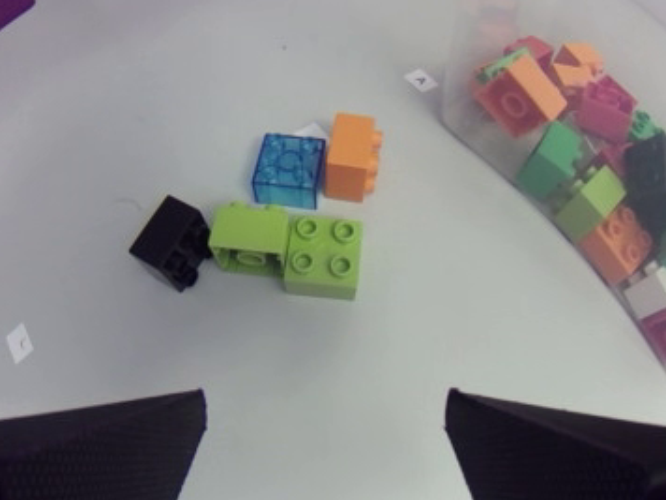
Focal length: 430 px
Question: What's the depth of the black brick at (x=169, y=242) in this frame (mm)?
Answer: 171 millimeters.

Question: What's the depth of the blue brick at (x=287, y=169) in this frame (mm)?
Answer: 197 millimeters.

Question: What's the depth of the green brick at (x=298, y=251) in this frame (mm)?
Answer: 181 millimeters.

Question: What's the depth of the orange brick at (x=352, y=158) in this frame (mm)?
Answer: 185 millimeters.

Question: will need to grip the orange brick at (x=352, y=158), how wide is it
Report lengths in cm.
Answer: 2.4 centimeters.

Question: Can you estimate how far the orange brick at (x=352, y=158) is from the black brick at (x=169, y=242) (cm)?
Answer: 8.8 centimeters.

